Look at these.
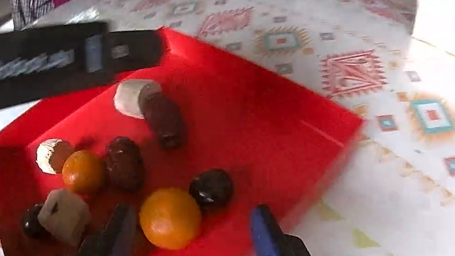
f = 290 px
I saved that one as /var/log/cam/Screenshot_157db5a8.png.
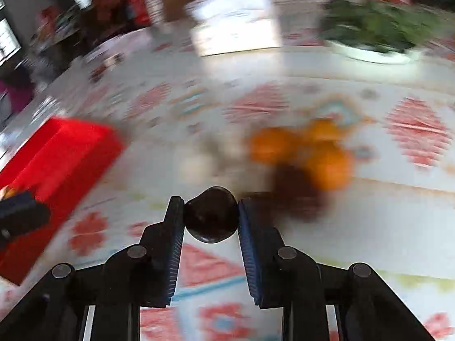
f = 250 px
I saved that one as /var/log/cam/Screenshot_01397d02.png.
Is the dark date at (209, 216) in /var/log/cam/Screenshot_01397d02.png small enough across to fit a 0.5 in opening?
No
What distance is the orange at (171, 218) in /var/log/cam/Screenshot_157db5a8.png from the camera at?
5.7 in
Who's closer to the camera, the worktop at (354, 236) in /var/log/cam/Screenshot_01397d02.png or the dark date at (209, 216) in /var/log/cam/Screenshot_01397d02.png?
The dark date
